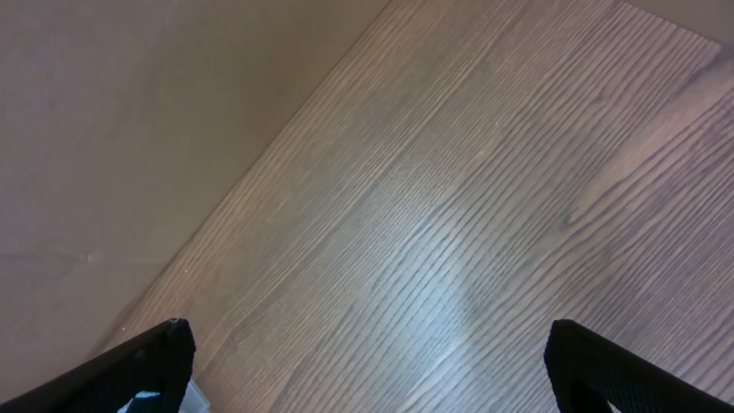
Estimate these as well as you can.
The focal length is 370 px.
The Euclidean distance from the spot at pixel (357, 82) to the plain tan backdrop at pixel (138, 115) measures 286 millimeters.
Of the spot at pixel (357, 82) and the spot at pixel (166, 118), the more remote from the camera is the spot at pixel (357, 82).
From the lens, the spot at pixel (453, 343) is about 429 millimeters away.
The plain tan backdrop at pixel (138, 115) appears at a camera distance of 379 millimeters.
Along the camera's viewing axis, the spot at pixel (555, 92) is 452 millimeters out.
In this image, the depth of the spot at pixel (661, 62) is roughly 423 millimeters.
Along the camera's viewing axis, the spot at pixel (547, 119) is 448 millimeters out.
